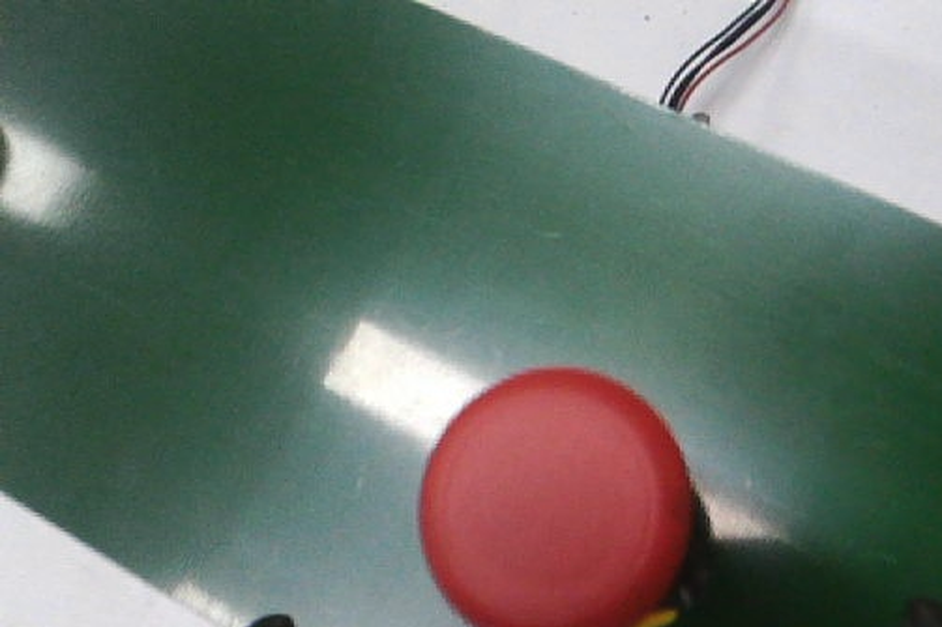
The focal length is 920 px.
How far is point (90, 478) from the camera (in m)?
0.21
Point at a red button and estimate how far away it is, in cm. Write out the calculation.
Location: (559, 508)
Edge pixels: (428, 568), (685, 464)
Span in the image = √((685 − 428)² + (568 − 464)²) = 277 px
True span ≈ 3.7 cm
Distance = focal length × true span / span in the image = 920 × 3.7 / 277 = 12.3 cm
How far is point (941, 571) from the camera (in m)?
0.19
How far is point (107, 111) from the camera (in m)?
0.23
